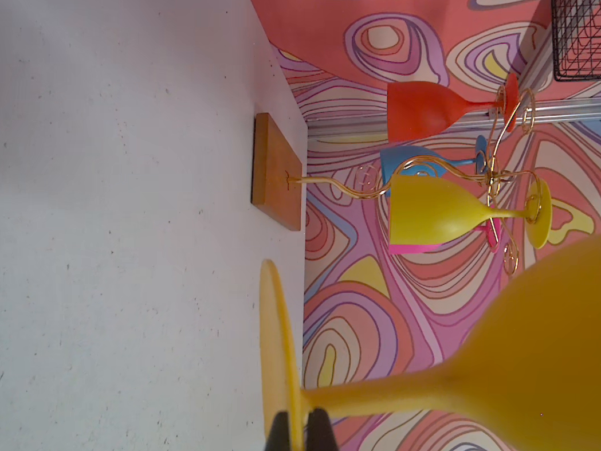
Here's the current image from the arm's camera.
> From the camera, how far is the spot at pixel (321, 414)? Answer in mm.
92 millimetres
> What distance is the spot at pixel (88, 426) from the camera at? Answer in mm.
229 millimetres
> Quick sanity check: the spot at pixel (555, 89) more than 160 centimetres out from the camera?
no
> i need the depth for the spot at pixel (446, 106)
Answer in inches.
21.5 inches
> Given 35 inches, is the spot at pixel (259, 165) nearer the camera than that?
yes
